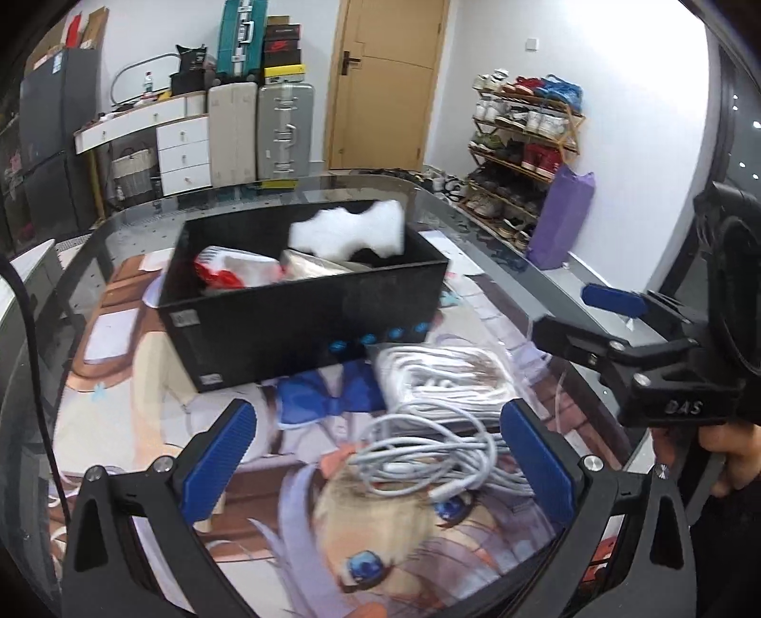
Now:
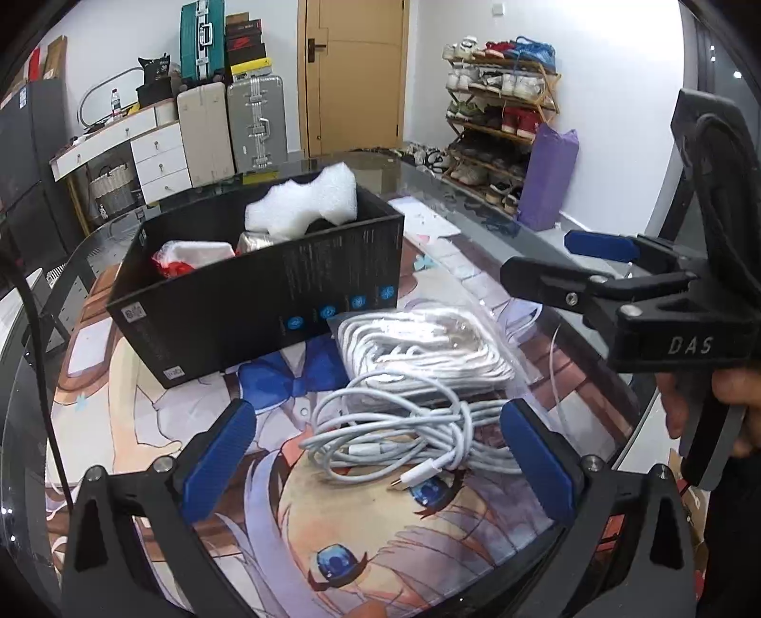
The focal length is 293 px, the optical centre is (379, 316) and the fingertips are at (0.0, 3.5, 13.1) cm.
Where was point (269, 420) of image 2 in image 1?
[307, 435]
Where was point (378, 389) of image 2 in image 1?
[419, 416]
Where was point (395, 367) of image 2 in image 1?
[431, 397]
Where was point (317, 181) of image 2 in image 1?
[368, 213]
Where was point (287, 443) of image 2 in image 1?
[325, 458]
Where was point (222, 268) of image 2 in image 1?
[280, 289]
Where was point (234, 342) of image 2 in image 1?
[274, 358]
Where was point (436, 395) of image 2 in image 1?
[466, 424]
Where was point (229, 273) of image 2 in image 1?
[285, 293]
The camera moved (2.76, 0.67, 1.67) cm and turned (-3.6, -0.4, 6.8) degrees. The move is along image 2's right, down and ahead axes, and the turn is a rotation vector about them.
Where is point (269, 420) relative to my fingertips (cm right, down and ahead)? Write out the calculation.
Match in image 1: (307, 435)
Lens distortion: too large to triangulate
Depth by eye ~ 14.8 cm
Right of the camera ~ -6.1 cm
Down from the camera ~ 5.8 cm
From the fingertips = (right, down, depth) - fingertips = (-6.1, 5.8, 14.8) - (0.0, 3.5, 13.1) = (-6.1, 2.3, 1.7) cm
Between the fingers? no
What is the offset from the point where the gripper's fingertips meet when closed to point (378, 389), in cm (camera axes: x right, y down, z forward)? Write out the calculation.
Match in image 1: (419, 416)
Lens distortion: small
Without the rotation = (419, 416) rotated by (3.6, 0.4, -6.8) degrees = (431, 391)
Disparity in x = 431 - 378 = 53 px
Pixels from centre = 431 - 379 = 52 px
Depth = (focal length * move right - pixels from centre * move ahead) / disparity = (293 * 2.76 - 52 * 1.67) / 53 = (808.68 - 86.84) / 53 = 721.84 / 53 = 13.6 cm
Right of the camera = (x - centre x) * depth / focal length = (378 - 379) * 13.6 / 293 = 0.0 cm
Down from the camera = (y - centre y) * depth / focal length = (389 - 316) * 13.6 / 293 = 3.4 cm
From the fingertips = (right, down, depth) - fingertips = (0.0, 3.4, 13.6) - (0.0, 3.5, 13.1) = (0.0, -0.1, 0.5) cm
Between the fingers? maybe
